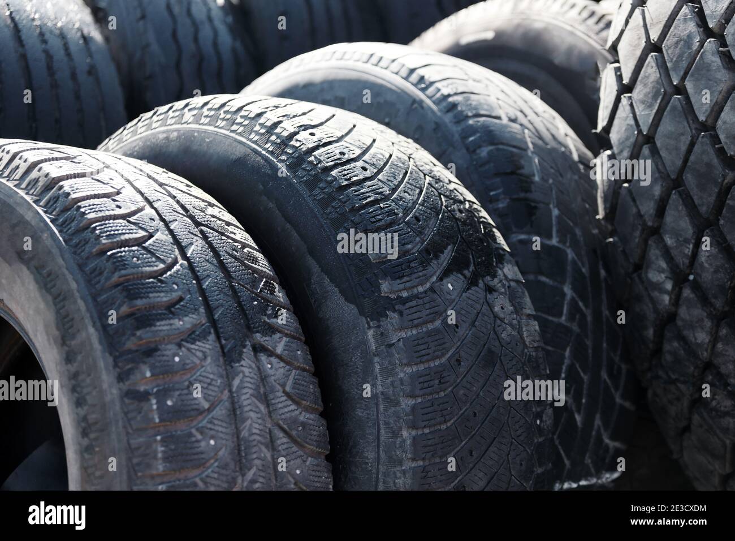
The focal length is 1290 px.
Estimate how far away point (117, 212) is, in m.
1.104
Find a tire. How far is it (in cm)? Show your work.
Pixel: (377, 287)
Opposite edges: (227, 95), (532, 486)
Apparent size = √((532 - 227)² + (486 - 95)²) = 496 px
Actual size ≈ 46.0 cm
Depth = focal length · actual size / apparent size = 1290 · 46.0 / 496 = 119.6 cm
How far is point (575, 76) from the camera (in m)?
1.646
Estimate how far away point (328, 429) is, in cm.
118.6
